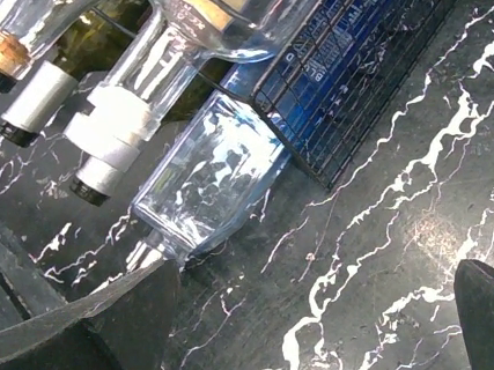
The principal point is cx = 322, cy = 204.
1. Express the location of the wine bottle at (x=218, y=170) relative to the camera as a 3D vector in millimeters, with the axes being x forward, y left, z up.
321, 67, 21
